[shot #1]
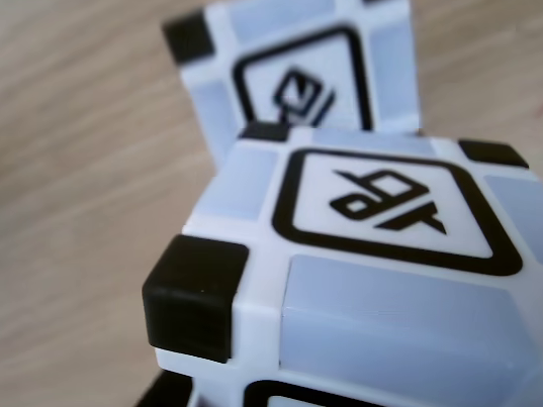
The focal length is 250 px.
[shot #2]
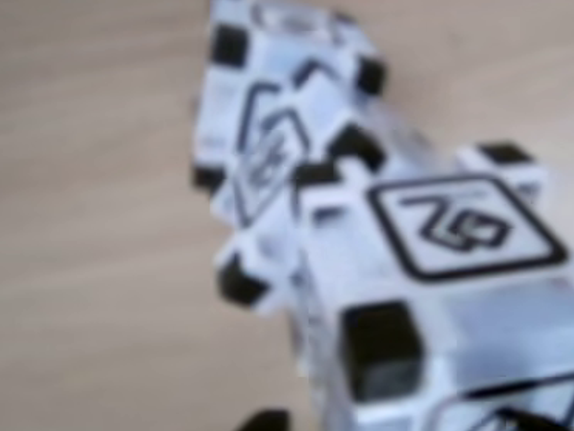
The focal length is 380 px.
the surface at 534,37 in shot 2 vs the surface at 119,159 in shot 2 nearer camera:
The surface at 534,37 in shot 2
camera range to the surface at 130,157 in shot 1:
4.5 inches
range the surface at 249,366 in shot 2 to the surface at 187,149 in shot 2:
5.6 inches
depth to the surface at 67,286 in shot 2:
9.6 inches
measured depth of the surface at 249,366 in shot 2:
9.9 inches
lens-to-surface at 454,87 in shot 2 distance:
6.4 inches
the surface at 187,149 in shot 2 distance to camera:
7.7 inches
